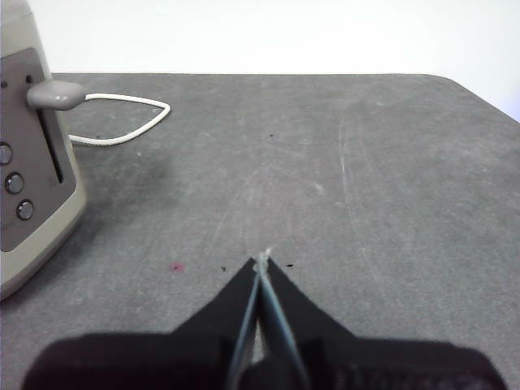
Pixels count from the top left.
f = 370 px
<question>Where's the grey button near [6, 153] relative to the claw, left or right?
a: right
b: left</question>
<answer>b: left</answer>
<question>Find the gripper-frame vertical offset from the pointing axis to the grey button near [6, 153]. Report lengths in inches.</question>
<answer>up 0.6 inches</answer>
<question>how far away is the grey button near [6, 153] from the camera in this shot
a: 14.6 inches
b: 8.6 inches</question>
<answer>b: 8.6 inches</answer>
